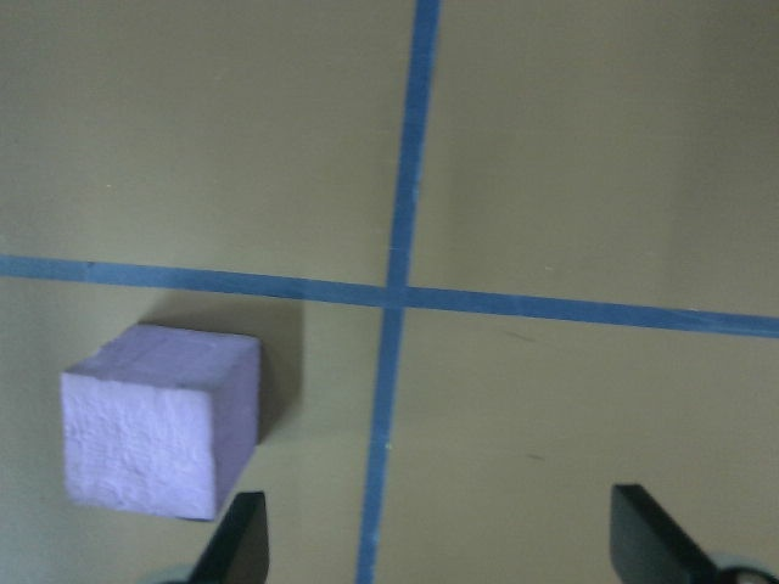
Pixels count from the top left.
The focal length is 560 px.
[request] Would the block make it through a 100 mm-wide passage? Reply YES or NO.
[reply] YES.
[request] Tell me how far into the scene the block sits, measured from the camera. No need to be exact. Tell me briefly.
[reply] I'd estimate 204 mm.
